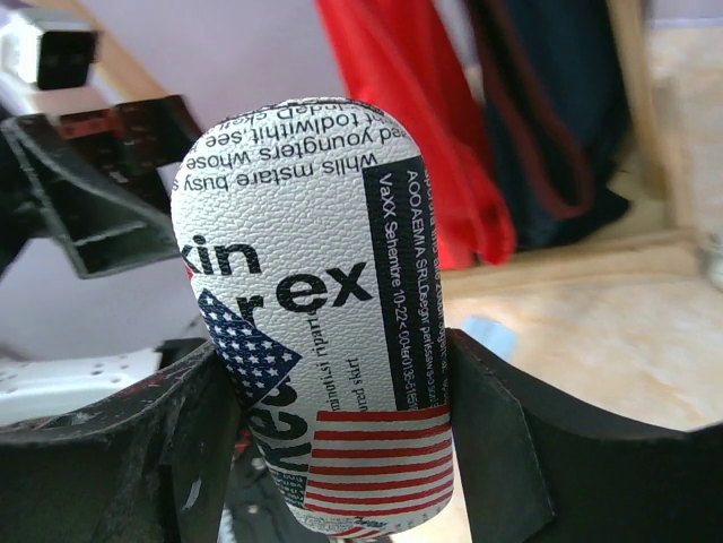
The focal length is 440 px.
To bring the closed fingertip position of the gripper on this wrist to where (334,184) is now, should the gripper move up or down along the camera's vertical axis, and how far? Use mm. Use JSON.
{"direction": "up", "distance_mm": 39}

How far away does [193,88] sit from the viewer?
26.84 inches

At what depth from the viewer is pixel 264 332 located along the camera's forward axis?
0.105 metres

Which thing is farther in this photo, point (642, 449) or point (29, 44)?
point (29, 44)

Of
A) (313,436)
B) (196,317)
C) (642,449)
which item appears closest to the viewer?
(642,449)

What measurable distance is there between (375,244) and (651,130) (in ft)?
1.328

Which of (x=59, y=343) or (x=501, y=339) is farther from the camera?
(x=59, y=343)

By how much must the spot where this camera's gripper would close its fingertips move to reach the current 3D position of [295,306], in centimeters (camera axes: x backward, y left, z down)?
(4.7, 1.2, -1.3)

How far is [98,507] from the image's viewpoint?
59 millimetres

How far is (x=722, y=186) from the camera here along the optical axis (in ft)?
1.394

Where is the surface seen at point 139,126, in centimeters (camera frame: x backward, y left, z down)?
(-32.2, 16.3, -10.9)

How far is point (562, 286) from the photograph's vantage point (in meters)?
0.451

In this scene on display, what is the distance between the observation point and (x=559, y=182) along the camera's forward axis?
27.8cm

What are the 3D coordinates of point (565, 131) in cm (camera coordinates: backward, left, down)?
(-27.1, -12.6, -8.8)

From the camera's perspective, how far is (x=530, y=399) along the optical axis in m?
0.085

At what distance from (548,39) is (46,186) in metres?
0.322

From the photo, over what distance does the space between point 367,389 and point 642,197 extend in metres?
0.463

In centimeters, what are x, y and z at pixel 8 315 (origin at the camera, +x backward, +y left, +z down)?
(-68.9, 55.6, 6.3)

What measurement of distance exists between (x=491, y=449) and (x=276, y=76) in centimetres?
75.5

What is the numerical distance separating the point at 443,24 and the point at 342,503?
0.256 meters

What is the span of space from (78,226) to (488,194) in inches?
10.81

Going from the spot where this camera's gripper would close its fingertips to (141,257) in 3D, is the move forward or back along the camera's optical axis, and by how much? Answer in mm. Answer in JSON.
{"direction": "forward", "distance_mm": 119}

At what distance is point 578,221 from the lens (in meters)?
0.451

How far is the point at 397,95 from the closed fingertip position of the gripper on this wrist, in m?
0.180

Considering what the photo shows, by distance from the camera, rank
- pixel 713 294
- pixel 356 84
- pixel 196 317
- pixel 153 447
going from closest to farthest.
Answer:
pixel 153 447 → pixel 713 294 → pixel 356 84 → pixel 196 317

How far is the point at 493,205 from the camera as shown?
333mm

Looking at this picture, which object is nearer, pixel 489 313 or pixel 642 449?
pixel 642 449
